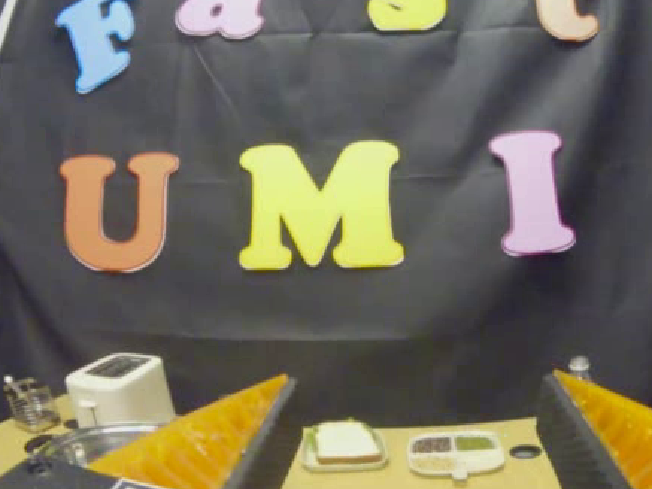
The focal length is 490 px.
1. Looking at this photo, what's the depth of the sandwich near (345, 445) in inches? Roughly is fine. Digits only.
30
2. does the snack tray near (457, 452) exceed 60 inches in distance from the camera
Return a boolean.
False
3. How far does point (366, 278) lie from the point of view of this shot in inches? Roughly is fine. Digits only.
41
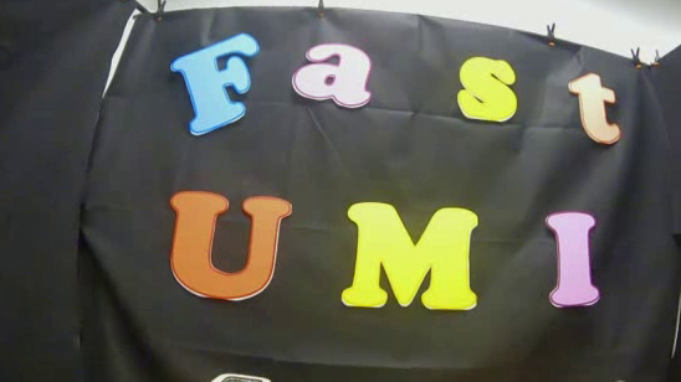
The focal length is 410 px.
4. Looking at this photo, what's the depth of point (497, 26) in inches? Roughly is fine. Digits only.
47
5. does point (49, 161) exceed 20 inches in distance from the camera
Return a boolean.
True
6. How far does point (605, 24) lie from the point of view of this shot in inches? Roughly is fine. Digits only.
52
